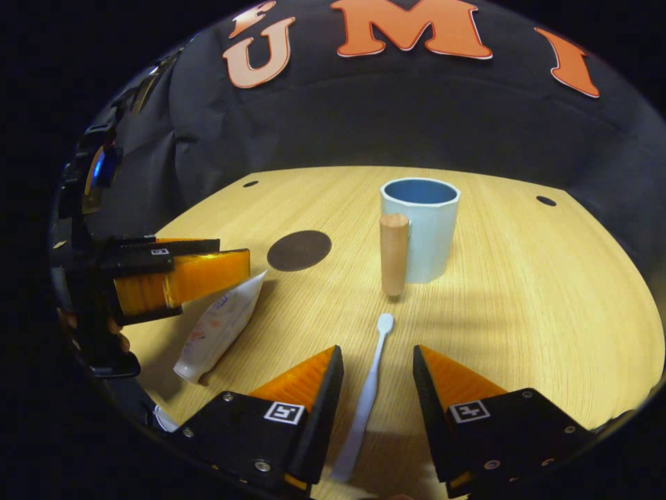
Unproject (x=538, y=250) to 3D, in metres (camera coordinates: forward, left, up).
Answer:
(0.187, -0.252, 0.002)

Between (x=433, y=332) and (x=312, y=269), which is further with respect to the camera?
(x=312, y=269)

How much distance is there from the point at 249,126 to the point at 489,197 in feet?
2.61

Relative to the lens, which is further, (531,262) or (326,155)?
(326,155)

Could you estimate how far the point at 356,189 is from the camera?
40.5cm

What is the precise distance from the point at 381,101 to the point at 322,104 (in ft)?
0.58

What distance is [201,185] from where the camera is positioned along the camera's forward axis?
76.1 centimetres

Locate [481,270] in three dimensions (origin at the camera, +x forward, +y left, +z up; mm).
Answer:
(184, -146, -23)

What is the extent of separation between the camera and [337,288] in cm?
20.5

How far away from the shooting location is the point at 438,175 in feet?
1.45

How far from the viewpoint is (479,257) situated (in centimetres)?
19.9

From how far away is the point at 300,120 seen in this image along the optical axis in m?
0.58

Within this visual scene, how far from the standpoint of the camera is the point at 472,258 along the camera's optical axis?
0.20m

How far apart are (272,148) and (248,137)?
128mm

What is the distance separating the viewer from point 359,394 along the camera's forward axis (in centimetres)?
11.7

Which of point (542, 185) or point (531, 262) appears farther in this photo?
point (542, 185)

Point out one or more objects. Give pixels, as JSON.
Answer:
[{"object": "coaster", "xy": [299, 250]}, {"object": "toothbrush", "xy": [367, 396]}, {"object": "cup", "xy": [422, 229]}]

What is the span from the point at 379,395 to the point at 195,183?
96.6cm
